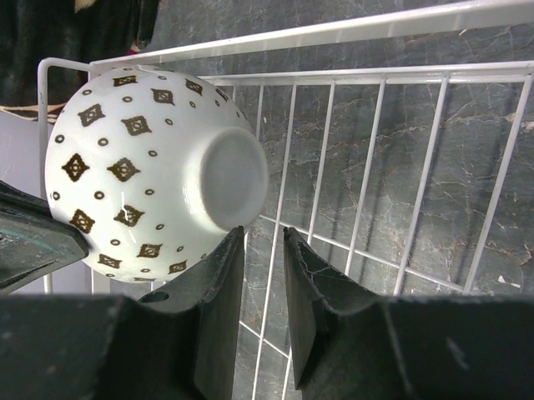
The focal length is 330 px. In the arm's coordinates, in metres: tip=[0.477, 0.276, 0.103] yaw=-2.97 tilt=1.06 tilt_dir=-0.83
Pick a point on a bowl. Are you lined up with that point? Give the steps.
Bowl: at (156, 166)
Where the gripper would land if lowered vertically: (356, 220)
Offset right in the image: about -0.015 m
Offset up in the image: about 0.031 m
Image right, in the arm's axes = (cos(yaw), sin(yaw)) = (cos(-2.97), sin(-2.97)) = (-0.985, -0.171)
Image up, in the arm's axes = (-sin(yaw), cos(yaw)) = (0.171, -0.985)
Move = offset right * image right + offset up * image up = -0.015 * (-0.985, -0.171) + 0.031 * (0.171, -0.985) = (0.020, -0.028) m
Goal = tip + move = (0.477, 0.276) + (0.020, -0.028) = (0.497, 0.248) m
Length of the move = sqrt(0.020^2 + (-0.028)^2) = 0.034 m
Lined up (within 0.02 m)? 0.034 >= 0.02, so no
